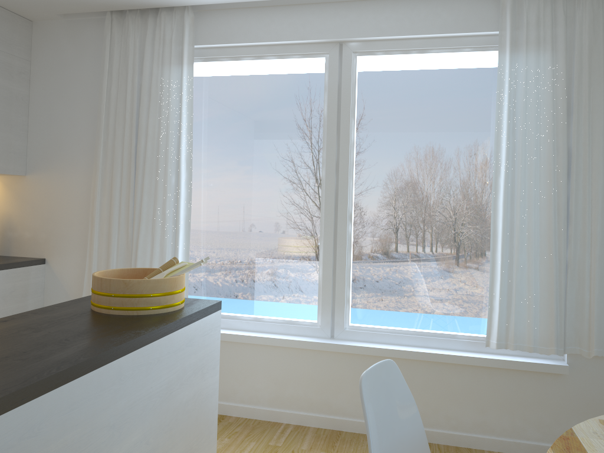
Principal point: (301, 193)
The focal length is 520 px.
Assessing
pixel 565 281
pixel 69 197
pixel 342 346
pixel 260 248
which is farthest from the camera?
pixel 69 197

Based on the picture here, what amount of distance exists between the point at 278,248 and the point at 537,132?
1736 mm

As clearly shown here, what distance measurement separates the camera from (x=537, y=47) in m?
2.97

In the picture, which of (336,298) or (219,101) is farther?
(219,101)

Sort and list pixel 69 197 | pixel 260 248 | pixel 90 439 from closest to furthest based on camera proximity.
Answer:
pixel 90 439 → pixel 260 248 → pixel 69 197

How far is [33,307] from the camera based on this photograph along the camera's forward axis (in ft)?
12.1

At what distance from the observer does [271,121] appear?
3522 millimetres

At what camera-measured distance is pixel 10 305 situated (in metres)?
3.50

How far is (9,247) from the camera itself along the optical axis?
3880mm

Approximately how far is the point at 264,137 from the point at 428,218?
1202 millimetres

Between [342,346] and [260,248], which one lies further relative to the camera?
[260,248]

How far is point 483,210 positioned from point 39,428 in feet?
8.64

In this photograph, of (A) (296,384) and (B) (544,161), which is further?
(A) (296,384)

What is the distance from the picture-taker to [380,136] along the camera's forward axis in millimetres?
3343

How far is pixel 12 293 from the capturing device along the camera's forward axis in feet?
11.5

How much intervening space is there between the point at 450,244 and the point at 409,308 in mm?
474

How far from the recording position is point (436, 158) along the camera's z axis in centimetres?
326

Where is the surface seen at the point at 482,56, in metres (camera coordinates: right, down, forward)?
(1.11, -0.84, 3.21)

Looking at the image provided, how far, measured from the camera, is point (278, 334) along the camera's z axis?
3.41m

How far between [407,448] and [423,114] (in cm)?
212

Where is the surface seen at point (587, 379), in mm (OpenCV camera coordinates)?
(1607, 1046, 2935)

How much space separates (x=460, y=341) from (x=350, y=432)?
882mm

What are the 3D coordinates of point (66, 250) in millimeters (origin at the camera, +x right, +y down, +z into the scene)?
(-1698, 410, 3762)
